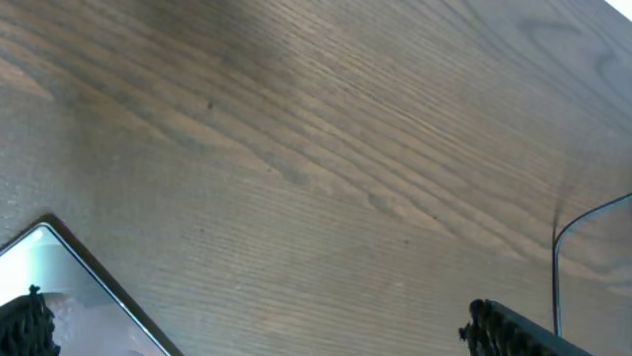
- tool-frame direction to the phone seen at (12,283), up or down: Down
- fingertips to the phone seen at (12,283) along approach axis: 116 mm
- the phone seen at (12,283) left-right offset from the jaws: Left: 141 mm
